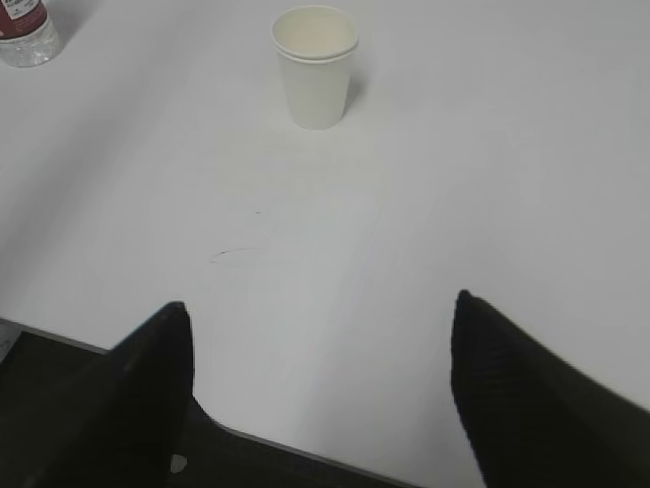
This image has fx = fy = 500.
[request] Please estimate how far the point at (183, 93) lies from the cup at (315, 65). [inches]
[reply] 6.5 in
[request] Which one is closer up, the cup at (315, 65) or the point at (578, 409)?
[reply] The point at (578, 409)
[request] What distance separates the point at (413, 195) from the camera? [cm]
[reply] 43.0 cm
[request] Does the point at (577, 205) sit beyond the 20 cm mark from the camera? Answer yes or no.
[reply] Yes
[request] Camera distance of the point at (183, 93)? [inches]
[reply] 19.7 in
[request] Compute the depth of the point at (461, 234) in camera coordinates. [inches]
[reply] 16.0 in
